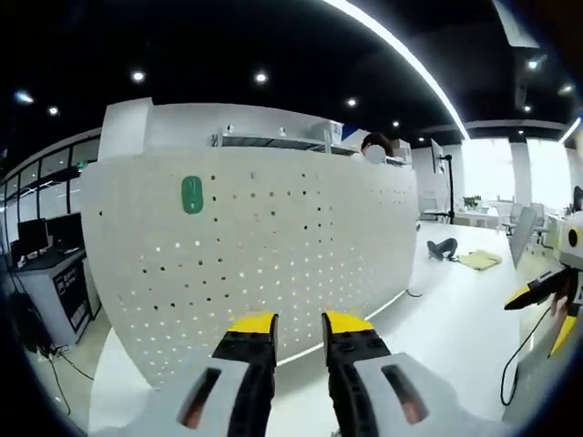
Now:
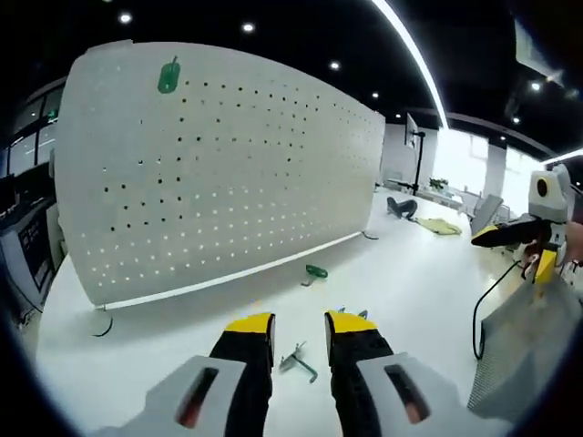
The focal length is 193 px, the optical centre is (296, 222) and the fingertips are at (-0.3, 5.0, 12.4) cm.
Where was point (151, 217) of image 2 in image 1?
[196, 296]
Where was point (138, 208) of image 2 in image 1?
[181, 290]
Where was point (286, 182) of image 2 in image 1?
[322, 261]
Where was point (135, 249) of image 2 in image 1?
[181, 326]
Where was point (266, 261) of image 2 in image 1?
[314, 339]
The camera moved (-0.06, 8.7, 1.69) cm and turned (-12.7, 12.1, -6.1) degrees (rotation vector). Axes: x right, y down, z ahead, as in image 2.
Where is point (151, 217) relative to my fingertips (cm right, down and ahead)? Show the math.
Same point in image 1: (196, 296)
Lens distortion: too large to triangulate
Estimated depth ≈ 19.7 cm
Right of the camera ≈ -18.6 cm
Down from the camera ≈ -0.7 cm
Offset = (right, down, depth) − fingertips = (-18.6, -0.7, 19.7) − (-0.3, 5.0, 12.4) = (-18.3, -5.7, 7.3) cm
Is that point where the fingertips would close? no
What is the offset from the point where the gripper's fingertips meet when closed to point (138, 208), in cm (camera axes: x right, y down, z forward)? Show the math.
Same point in image 1: (181, 290)
Lens distortion: too large to triangulate
Estimated depth ≈ 18.1 cm
Right of the camera ≈ -19.9 cm
Down from the camera ≈ -1.8 cm
Offset = (right, down, depth) − fingertips = (-19.9, -1.8, 18.1) − (-0.3, 5.0, 12.4) = (-19.6, -6.8, 5.7) cm
Is that point where the fingertips would close? no
